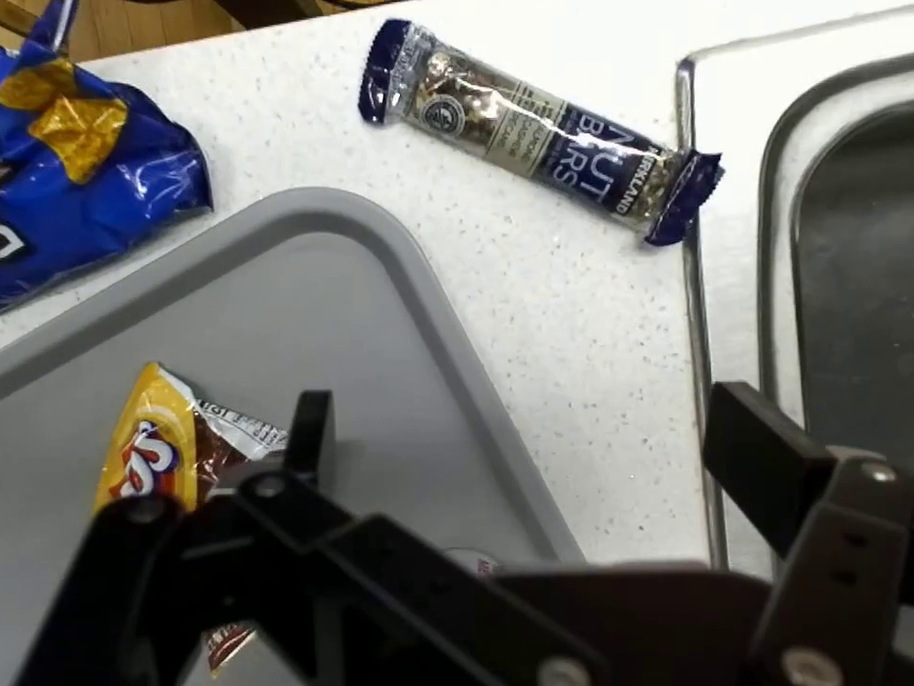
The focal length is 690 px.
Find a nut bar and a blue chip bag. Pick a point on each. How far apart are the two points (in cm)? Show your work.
Nut bar: pixel (526, 129), depth ≈ 29.7 cm
Blue chip bag: pixel (40, 172), depth ≈ 29.1 cm
Difference in the image plane ≈ 20.6 cm
Depth difference = 29.7 − 29.1 = 0.6 cm
Total distance = √(difference in the image plane² + depth difference²) = √(20.6² + 0.6²) = 20.6 cm
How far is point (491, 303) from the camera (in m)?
0.330
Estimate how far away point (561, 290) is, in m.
0.326
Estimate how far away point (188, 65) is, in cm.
32.7
